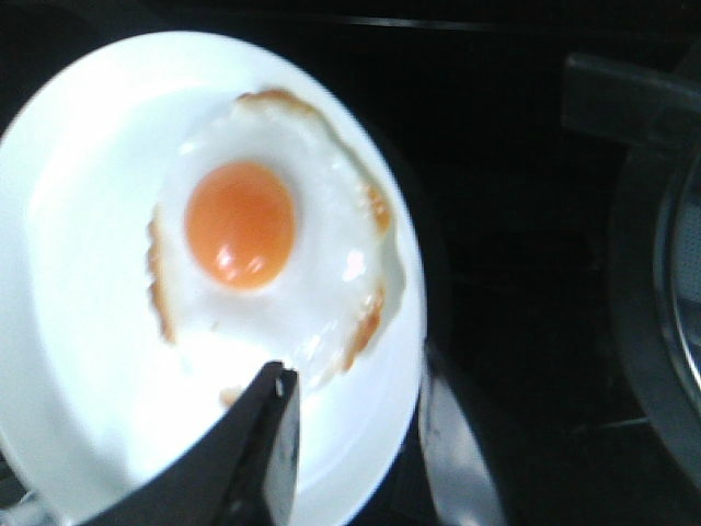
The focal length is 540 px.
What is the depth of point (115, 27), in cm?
22.6
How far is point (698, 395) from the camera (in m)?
0.141
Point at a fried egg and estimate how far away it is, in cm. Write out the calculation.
Position in the image: (271, 249)
Endpoints: (181, 146), (352, 363)
Size in pixels = √((352 − 181)² + (363 − 146)²) = 276 px
Real size ≈ 9.9 cm
Distance from the camera = focal length × real size ÷ size in pixels = 540 × 9.9 ÷ 276 = 19.4 cm
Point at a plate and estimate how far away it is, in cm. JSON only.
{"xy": [89, 148], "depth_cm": 21.2}
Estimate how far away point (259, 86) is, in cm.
17.6
